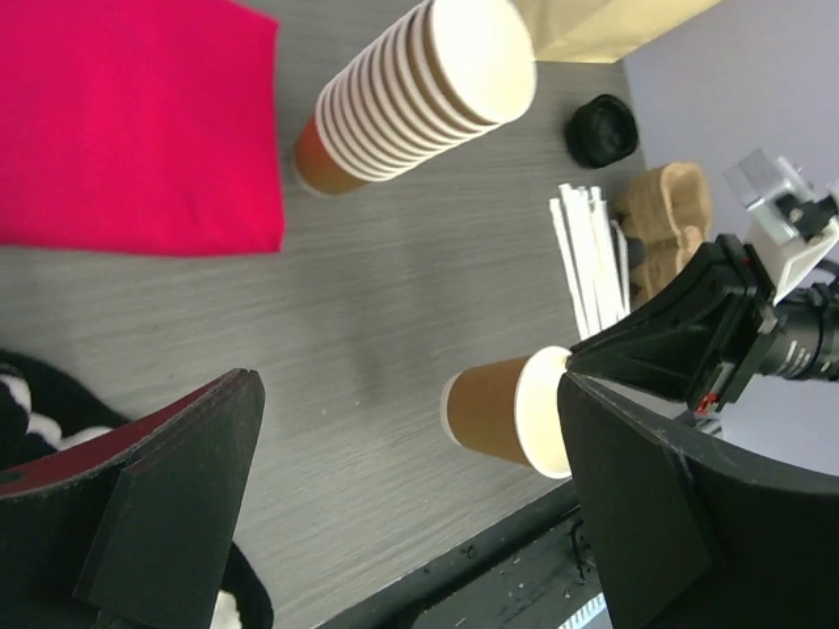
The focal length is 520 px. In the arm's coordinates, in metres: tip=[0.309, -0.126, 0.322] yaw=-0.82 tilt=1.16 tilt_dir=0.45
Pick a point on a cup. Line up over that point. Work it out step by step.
Cup: pixel (500, 412)
Spot straight below the gripper: (191, 401)
Offset right in the image ≈ 0.158 m
Offset up in the image ≈ -0.008 m
Image right, in the arm's axes = (cos(yaw), sin(yaw)) = (cos(-0.82), sin(-0.82)) = (0.682, -0.731)
Image up, in the arm's axes = (-sin(yaw), cos(yaw)) = (0.731, 0.682)
Move = offset right × image right + offset up × image up = 0.158 × (0.682, -0.731) + (-0.008) × (0.731, 0.682) = (0.102, -0.121) m
Goal = tip + move = (0.309, -0.126) + (0.102, -0.121) = (0.411, -0.247) m
Distance to move = √(0.102² + (-0.121)²) = 0.158 m
Lined up before the move (within 0.02 m)? 0.158 ≥ 0.02, so no
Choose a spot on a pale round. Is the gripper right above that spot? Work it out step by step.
Pale round: pixel (538, 413)
Spot straight below the gripper: (191, 401)
Offset right in the image ≈ 0.178 m
Offset up in the image ≈ -0.009 m
Image right, in the arm's axes = (cos(yaw), sin(yaw)) = (cos(-0.82), sin(-0.82)) = (0.682, -0.731)
Image up, in the arm's axes = (-sin(yaw), cos(yaw)) = (0.731, 0.682)
Move = offset right × image right + offset up × image up = 0.178 × (0.682, -0.731) + (-0.009) × (0.731, 0.682) = (0.115, -0.136) m
Goal = tip + move = (0.309, -0.126) + (0.115, -0.136) = (0.424, -0.262) m
Distance to move = √(0.115² + (-0.136)²) = 0.178 m
Lined up (within 0.02 m)? 0.178 ≥ 0.02, so no
